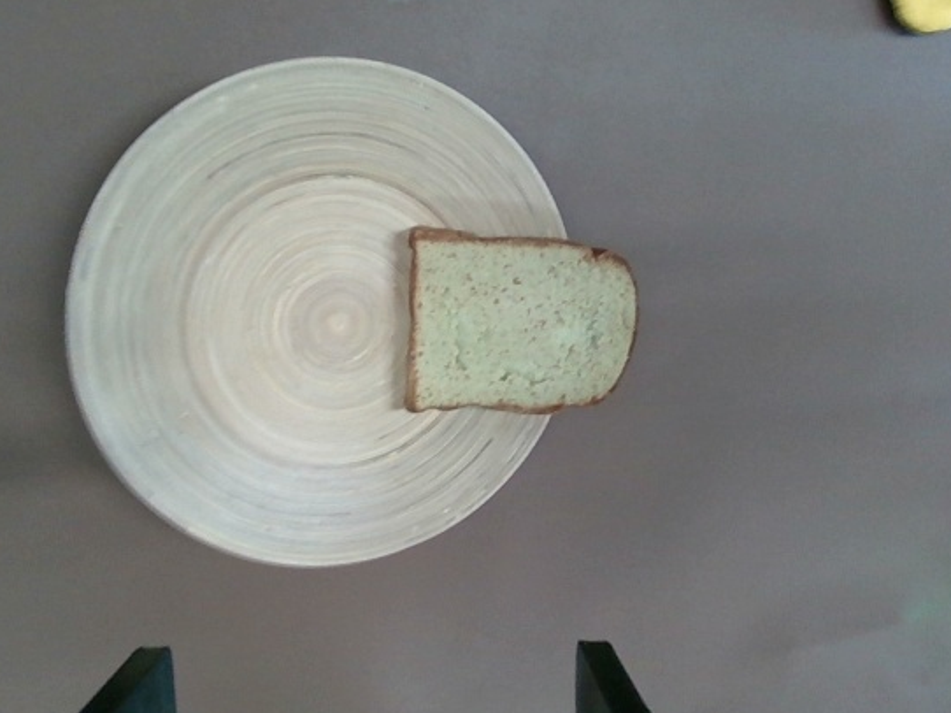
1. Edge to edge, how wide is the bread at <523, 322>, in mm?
141
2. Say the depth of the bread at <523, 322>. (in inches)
16.7
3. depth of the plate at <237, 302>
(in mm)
404
